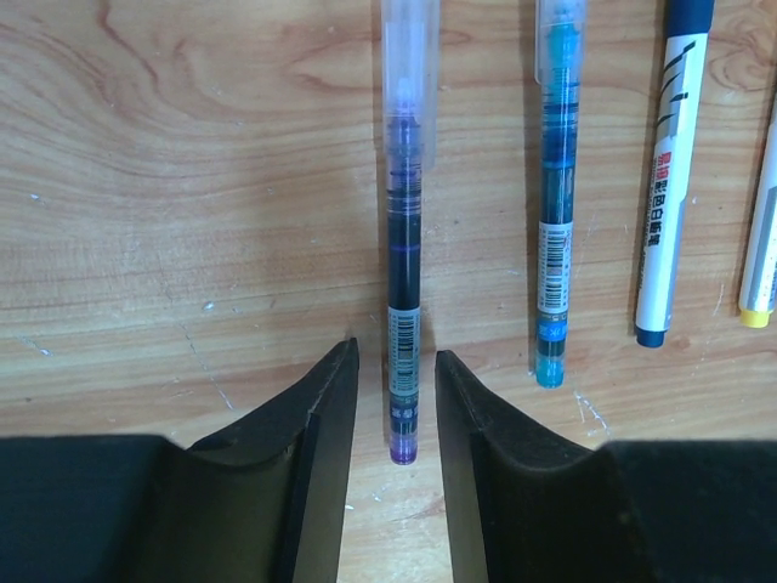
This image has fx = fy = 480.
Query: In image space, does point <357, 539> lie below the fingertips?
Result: Yes.
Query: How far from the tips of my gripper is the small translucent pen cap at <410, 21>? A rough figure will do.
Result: 9 cm.
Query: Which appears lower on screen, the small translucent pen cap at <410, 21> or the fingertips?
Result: The fingertips.
